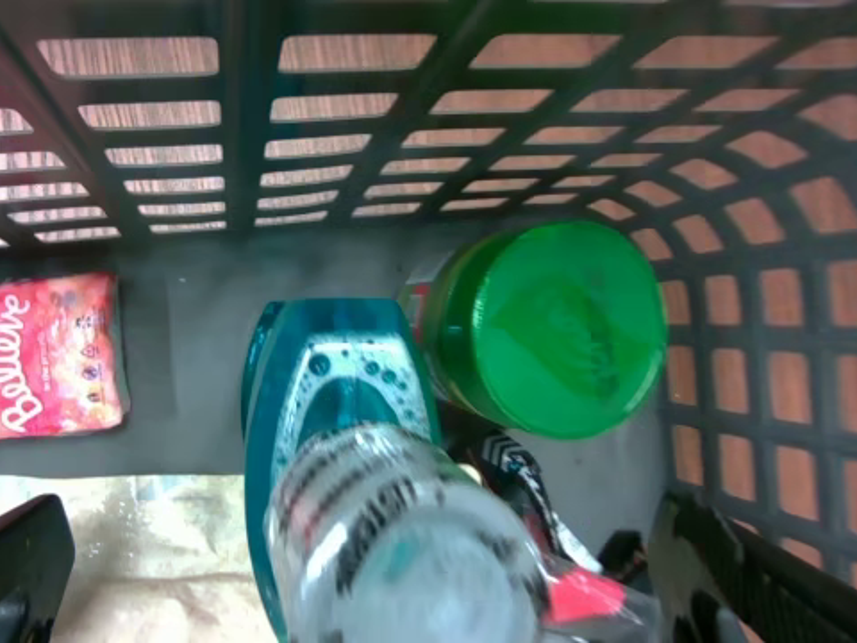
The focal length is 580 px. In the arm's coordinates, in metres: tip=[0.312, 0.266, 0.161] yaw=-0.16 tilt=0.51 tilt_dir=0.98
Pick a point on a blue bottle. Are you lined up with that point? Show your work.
Blue bottle: pixel (336, 375)
Where the gripper would land: (356, 528)
Gap right in the image ~ -0.002 m
Gap up in the image ~ 0.025 m
Image right, in the arm's axes = (cos(yaw), sin(yaw)) = (cos(-0.16), sin(-0.16)) = (0.987, -0.159)
Image up, in the arm's axes = (-sin(yaw), cos(yaw)) = (0.159, 0.987)
Move = gap right * image right + gap up * image up = -0.002 * (0.987, -0.159) + 0.025 * (0.159, 0.987) = (0.002, 0.025) m
Goal = tip + move = (0.312, 0.266) + (0.002, 0.025) = (0.314, 0.291) m
Distance to move = sqrt(0.002**2 + 0.025**2) = 0.025 m
Lined up (within 0.02 m)? 0.025 >= 0.02, so no
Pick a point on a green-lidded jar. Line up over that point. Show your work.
Green-lidded jar: pixel (534, 311)
Where the gripper would land: (356, 528)
Gap right in the image ~ 0.067 m
Gap up in the image ~ 0.039 m
Image right, in the arm's axes = (cos(yaw), sin(yaw)) = (cos(-0.16), sin(-0.16)) = (0.987, -0.159)
Image up, in the arm's axes = (-sin(yaw), cos(yaw)) = (0.159, 0.987)
Move = gap right * image right + gap up * image up = 0.067 * (0.987, -0.159) + 0.039 * (0.159, 0.987) = (0.072, 0.028) m
Goal = tip + move = (0.312, 0.266) + (0.072, 0.028) = (0.384, 0.294) m
Distance to move = sqrt(0.072**2 + 0.028**2) = 0.077 m
Already lined up (within 0.02 m)? 0.077 >= 0.02, so no
